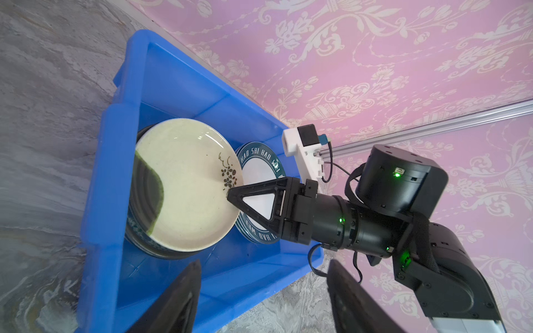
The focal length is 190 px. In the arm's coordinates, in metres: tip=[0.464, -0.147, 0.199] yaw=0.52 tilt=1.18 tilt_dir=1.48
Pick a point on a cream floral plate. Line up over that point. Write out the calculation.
Cream floral plate: at (187, 187)
Where the gripper would land: (118, 259)
Error right in the picture ≈ 0.044 m
Error up in the picture ≈ 0.075 m
Picture right, in the arm's axes = (cos(yaw), sin(yaw)) = (cos(0.52), sin(0.52)) = (0.868, 0.497)
Picture up, in the arm's axes = (-sin(yaw), cos(yaw)) = (-0.497, 0.868)
Move = error right · picture right + error up · picture up = 0.044 · (0.868, 0.497) + 0.075 · (-0.497, 0.868) = (0.001, 0.087) m
Target = tip + move = (0.464, -0.147) + (0.001, 0.087) = (0.465, -0.060) m
Distance to move = √(0.001² + 0.087²) = 0.087 m
Already lined up (within 0.02 m)? 0.087 ≥ 0.02, so no
